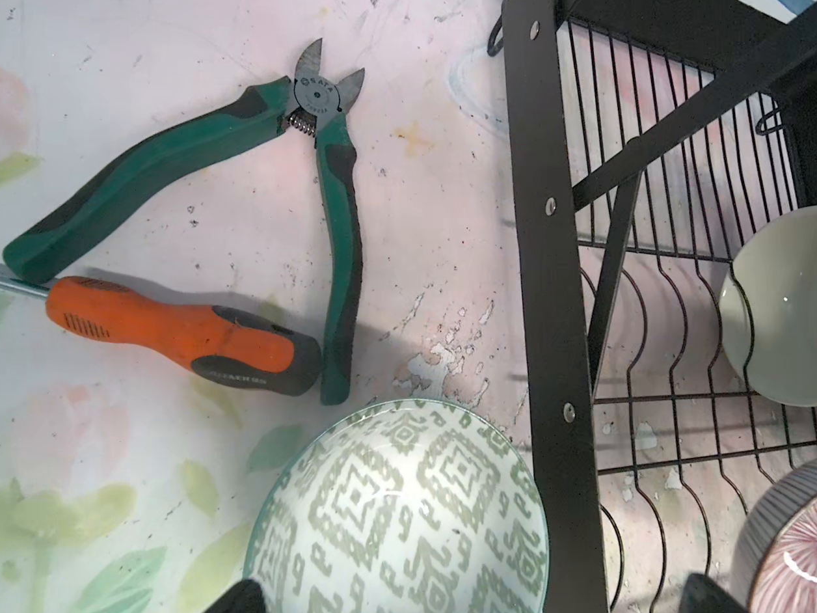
Self-check: in my camera frame, up or down to aim at the orange screwdriver at (164, 325)?
Up.
How far away along the pointing direction is the green-patterned bowl at (401, 544) from the gripper fingertips, in cm?
9 cm.
right shift needed to reach the orange screwdriver at (164, 325)? (Y/N)
N.
